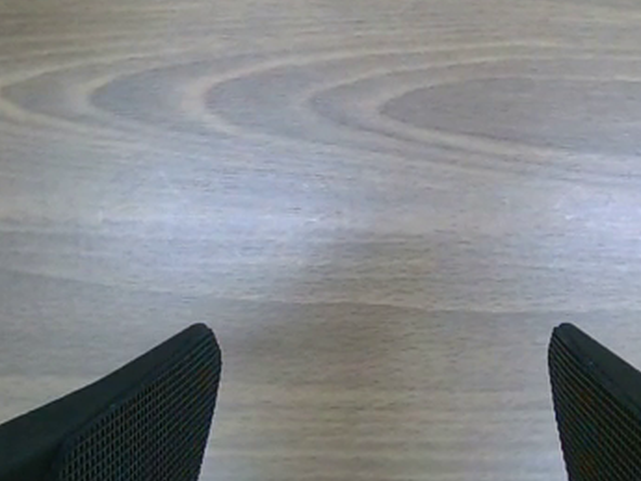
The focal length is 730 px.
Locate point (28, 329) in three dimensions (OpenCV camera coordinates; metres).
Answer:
(-0.091, 0.028, 0.241)

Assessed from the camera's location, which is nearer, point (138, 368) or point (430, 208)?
point (138, 368)

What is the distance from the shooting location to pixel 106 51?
0.796ft

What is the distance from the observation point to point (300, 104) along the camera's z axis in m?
0.24

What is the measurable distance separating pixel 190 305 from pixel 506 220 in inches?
4.21

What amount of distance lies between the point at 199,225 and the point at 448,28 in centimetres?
10.5

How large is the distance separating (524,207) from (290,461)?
0.11 meters

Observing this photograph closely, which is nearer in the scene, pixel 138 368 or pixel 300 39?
pixel 138 368

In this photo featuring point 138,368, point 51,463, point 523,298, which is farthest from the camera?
point 523,298

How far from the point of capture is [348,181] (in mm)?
240

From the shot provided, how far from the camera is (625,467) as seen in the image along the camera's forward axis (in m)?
0.10

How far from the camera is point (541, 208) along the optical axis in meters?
0.24

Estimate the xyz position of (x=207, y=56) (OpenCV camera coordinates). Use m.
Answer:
(-0.036, -0.059, 0.242)

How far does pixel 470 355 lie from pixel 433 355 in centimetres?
1.2

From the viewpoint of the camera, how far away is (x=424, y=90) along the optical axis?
24.0 centimetres

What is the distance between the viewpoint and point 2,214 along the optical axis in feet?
0.79

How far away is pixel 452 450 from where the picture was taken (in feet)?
0.78

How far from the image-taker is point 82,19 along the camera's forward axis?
243mm

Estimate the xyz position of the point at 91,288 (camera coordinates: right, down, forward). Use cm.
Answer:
(-7.2, 1.5, 24.1)

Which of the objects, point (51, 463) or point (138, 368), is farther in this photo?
point (138, 368)

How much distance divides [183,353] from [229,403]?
0.11m

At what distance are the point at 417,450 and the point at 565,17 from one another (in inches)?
6.06

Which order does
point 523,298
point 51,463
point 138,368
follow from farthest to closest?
point 523,298 > point 138,368 > point 51,463
